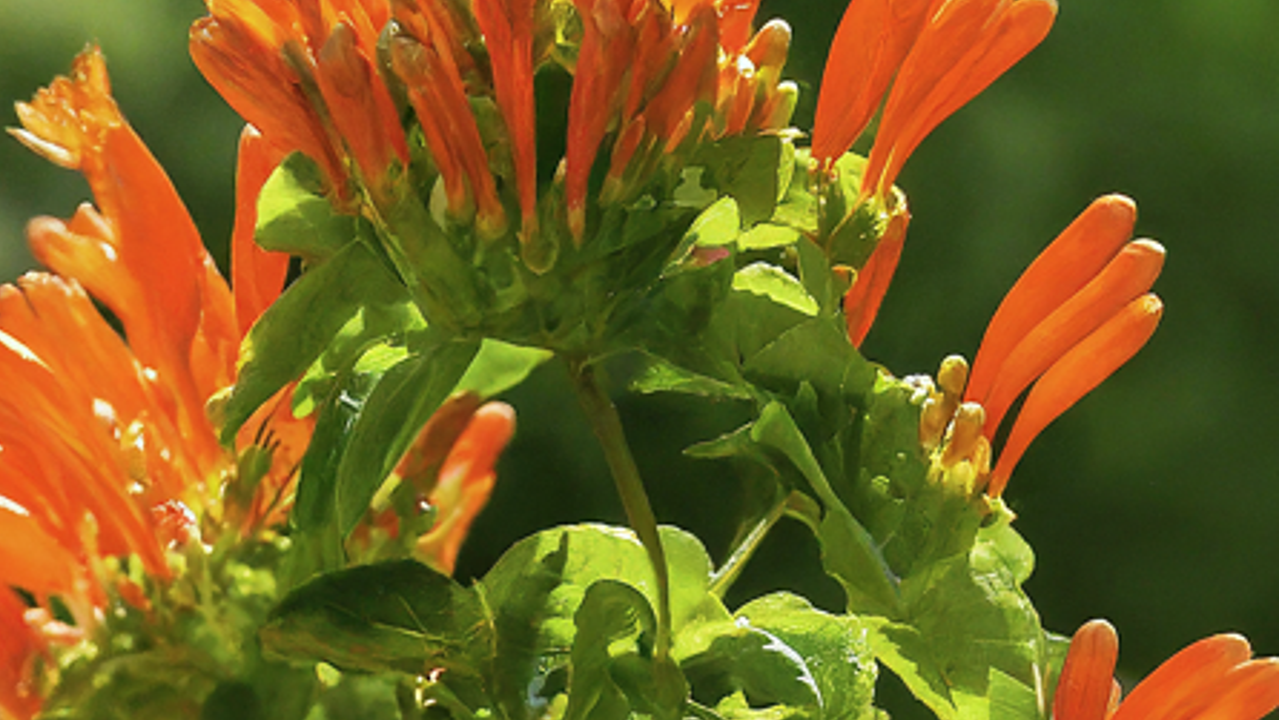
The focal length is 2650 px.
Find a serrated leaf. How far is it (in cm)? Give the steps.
Pixel: (379, 621)
Endpoints: (270, 621), (486, 621)
Size in pixels = 486 - 270 = 216 px
True size ~ 2.8 cm
Depth = focal length * true size / size in pixels = 2650 * 2.8 / 216 = 34.4 cm
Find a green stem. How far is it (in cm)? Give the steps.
Pixel: (626, 489)
Endpoints: (586, 362), (666, 658)
Size in pixels = sqrt((666 - 586)**2 + (658 - 362)**2) = 307 px
True size ~ 4.0 cm
Depth = focal length * true size / size in pixels = 2650 * 4.0 / 307 = 34.5 cm
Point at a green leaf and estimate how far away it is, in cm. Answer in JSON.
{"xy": [933, 589], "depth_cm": 33.9}
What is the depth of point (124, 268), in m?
0.40
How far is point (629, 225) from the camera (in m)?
0.34
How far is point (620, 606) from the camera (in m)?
0.35
